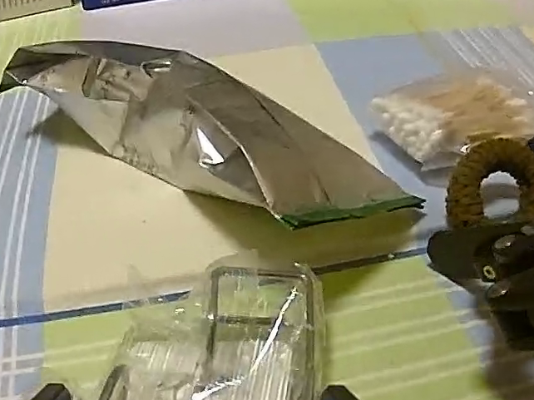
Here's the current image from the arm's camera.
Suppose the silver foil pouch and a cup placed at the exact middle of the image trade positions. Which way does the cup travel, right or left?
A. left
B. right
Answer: A
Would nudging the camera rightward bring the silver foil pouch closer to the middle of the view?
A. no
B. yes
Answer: A
